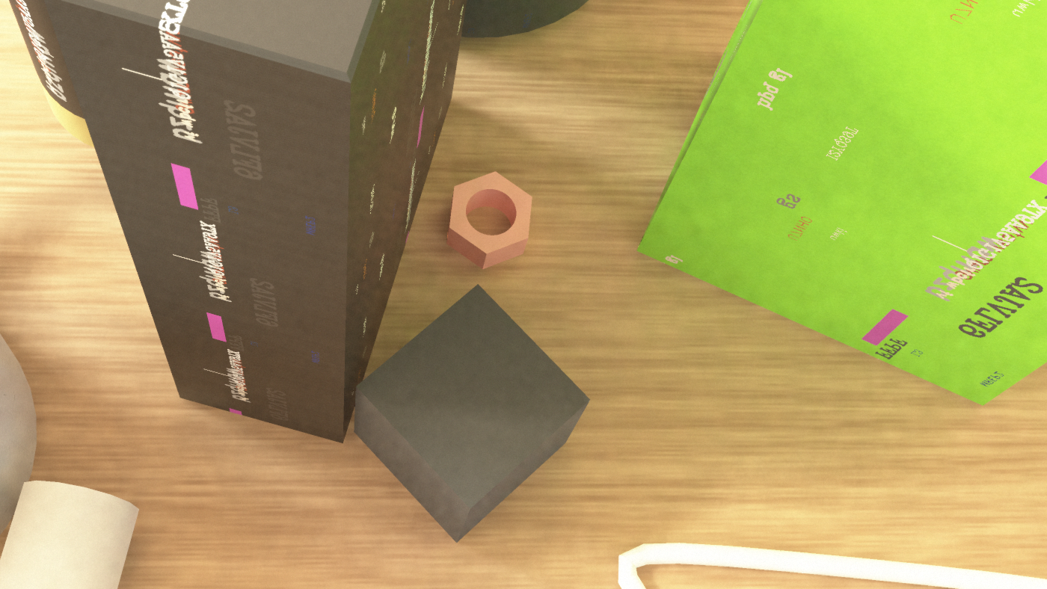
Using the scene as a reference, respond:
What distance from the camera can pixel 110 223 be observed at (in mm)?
343

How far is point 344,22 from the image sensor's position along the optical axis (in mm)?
176

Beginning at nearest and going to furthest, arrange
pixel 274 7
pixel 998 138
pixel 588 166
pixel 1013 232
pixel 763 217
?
pixel 274 7, pixel 998 138, pixel 1013 232, pixel 763 217, pixel 588 166

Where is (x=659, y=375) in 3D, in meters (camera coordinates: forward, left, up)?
(0.346, -0.033, -0.020)

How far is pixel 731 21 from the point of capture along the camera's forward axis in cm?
38.6

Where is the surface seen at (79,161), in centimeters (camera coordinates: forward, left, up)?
(34.8, 10.9, 3.2)

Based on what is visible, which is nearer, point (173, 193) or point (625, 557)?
point (173, 193)

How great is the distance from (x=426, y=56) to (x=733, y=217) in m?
0.092

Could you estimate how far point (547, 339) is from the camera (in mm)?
346

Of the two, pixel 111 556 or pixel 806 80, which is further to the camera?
pixel 111 556

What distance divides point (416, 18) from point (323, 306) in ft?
0.177

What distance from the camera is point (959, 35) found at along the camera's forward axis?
9.39 inches

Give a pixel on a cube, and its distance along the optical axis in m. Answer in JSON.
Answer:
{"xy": [467, 412], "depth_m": 0.300}

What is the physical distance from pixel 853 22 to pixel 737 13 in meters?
0.144

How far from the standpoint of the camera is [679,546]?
32.7 cm

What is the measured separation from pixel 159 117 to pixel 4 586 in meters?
0.135

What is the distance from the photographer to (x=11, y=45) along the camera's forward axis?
1.171 feet

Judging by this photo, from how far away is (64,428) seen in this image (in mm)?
324
